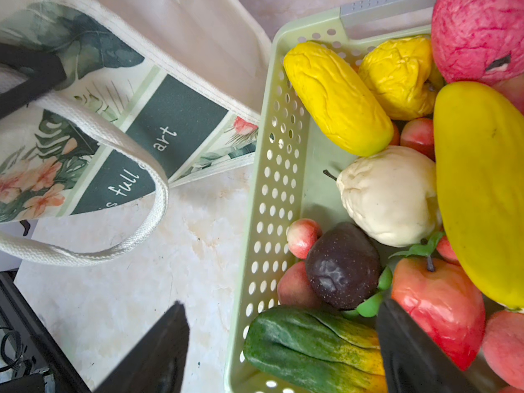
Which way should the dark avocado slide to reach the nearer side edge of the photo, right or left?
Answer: right
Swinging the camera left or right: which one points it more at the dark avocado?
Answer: right
